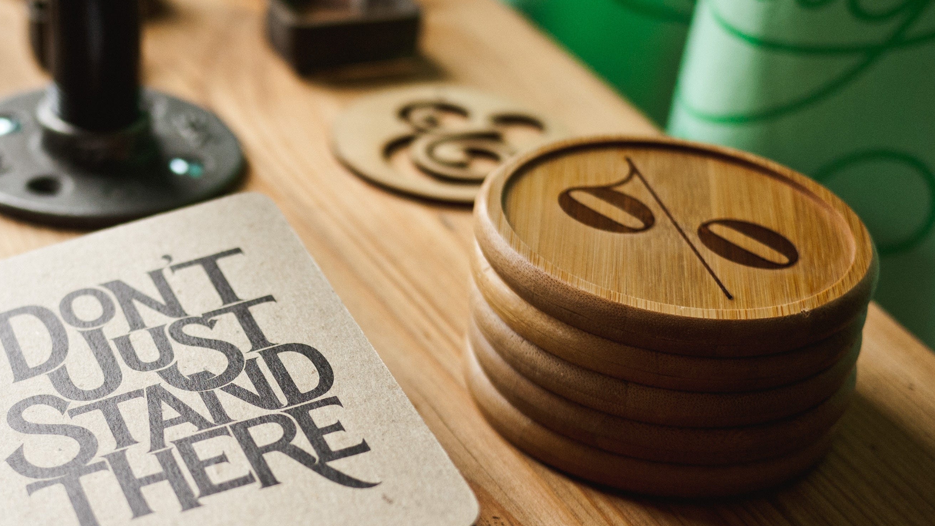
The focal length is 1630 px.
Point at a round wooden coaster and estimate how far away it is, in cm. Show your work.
Position in the image: (675, 246)
Edges: (476, 209), (875, 280)
Size in pixels = sqrt((875 - 476)**2 + (280 - 209)**2) = 405 px
Real size ~ 9.4 cm
Distance = focal length * real size / size in pixels = 1630 * 9.4 / 405 = 37.8 cm
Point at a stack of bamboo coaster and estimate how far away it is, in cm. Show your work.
Position in the image: (667, 314)
Edges: (473, 274), (858, 351)
Size in pixels = sqrt((858 - 473)**2 + (351 - 274)**2) = 393 px
Real size ~ 8.9 cm
Distance = focal length * real size / size in pixels = 1630 * 8.9 / 393 = 36.9 cm
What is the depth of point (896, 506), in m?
0.38
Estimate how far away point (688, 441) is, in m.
0.37
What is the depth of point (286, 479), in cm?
33.6
